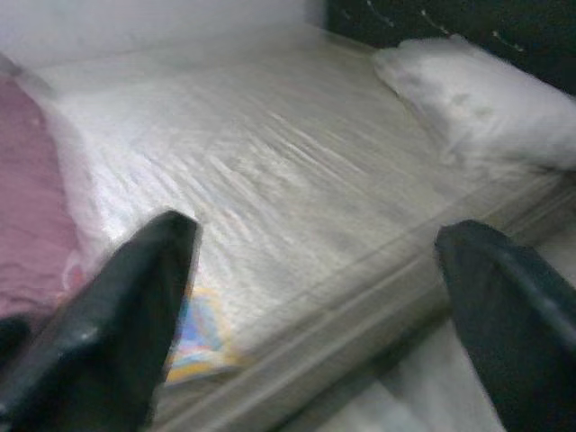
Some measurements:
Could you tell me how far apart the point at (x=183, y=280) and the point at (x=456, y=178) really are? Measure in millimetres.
Roughly 842 millimetres in a straight line.

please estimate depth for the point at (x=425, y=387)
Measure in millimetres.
That's 870 millimetres.

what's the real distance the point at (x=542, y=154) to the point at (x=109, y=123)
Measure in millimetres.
About 1118 millimetres apart.

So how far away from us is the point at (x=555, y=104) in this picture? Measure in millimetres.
The depth is 847 millimetres.

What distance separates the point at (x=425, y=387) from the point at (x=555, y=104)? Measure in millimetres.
They're about 723 millimetres apart.

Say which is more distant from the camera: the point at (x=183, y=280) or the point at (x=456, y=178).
The point at (x=456, y=178) is farther.

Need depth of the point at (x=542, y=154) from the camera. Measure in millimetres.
Around 870 millimetres.

